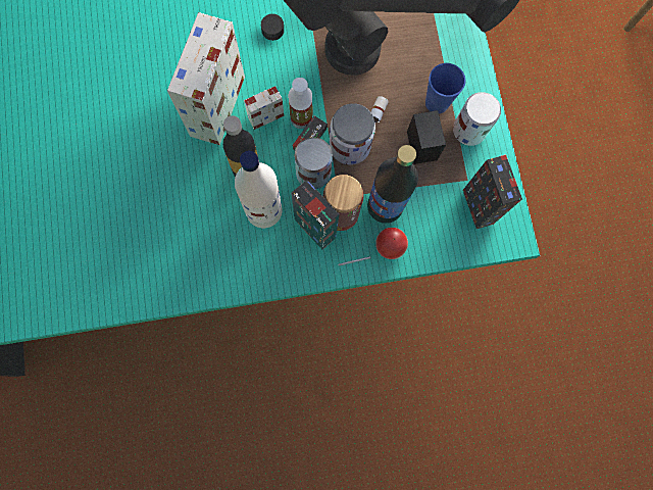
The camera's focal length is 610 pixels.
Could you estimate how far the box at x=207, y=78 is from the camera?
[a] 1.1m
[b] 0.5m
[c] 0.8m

a

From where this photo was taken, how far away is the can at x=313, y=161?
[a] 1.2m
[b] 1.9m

a

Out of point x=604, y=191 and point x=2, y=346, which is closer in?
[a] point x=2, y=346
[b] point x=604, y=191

a

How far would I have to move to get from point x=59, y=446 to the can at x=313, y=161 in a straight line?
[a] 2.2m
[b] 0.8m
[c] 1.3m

c

